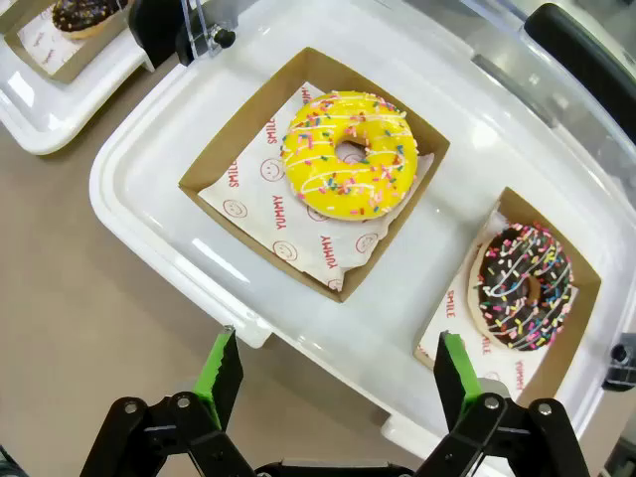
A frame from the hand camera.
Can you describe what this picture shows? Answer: A robot's gripper is over a beige surface near white trays holding frosted donuts in paper-lined cardboard boxes.
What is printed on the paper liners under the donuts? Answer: Red words and smiley faces
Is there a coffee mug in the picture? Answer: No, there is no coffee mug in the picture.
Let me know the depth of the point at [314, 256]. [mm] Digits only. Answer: 250
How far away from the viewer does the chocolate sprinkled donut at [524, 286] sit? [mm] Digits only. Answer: 225
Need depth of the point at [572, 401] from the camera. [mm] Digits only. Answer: 252
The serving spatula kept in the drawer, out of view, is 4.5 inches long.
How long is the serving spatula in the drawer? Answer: The serving spatula is 4.5 inches long.
